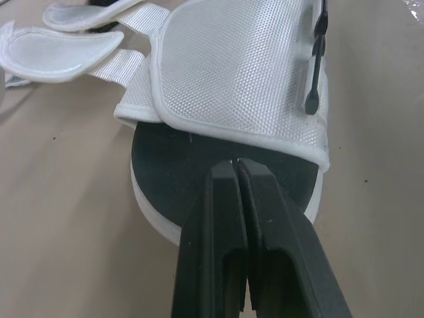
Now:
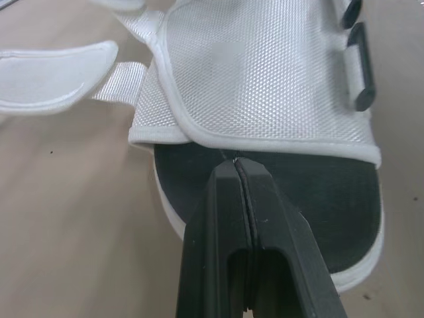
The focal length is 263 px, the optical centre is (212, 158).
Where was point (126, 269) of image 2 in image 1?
[110, 259]
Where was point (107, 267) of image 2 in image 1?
[94, 256]
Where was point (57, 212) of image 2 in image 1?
[51, 204]
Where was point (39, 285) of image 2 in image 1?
[33, 269]
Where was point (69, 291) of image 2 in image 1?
[60, 276]
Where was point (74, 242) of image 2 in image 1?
[65, 232]
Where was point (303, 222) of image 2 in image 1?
on the gripper
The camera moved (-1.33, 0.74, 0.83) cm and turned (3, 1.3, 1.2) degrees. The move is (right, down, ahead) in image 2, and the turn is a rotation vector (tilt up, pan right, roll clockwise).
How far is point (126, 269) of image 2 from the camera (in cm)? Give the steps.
Match in image 1: (110, 259)
Lens distortion: small
With the camera's turn undone = (110, 259) rotated by (-3, -1.3, -1.2) degrees = (103, 278)
Disparity in x = 103 - 126 = -23 px
Pixels from centre = 103 - 212 = -109 px
Depth = (focal length * move right - pixels from centre * move ahead) / disparity = (263 * (-1.33) - (-109) * 0.83) / (-23) = (-349.79 - (-90.47)) / (-23) = -259.32 / (-23) = 11.3 cm
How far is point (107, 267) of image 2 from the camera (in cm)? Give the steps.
Match in image 1: (94, 256)
Lens distortion: small
With the camera's turn undone = (94, 256) rotated by (-3, -1.3, -1.2) degrees = (86, 276)
Disparity in x = 86 - 107 = -21 px
Pixels from centre = 86 - 212 = -126 px
Depth = (focal length * move right - pixels from centre * move ahead) / disparity = (263 * (-1.33) - (-126) * 0.83) / (-21) = (-349.79 - (-104.58)) / (-21) = -245.21 / (-21) = 11.7 cm
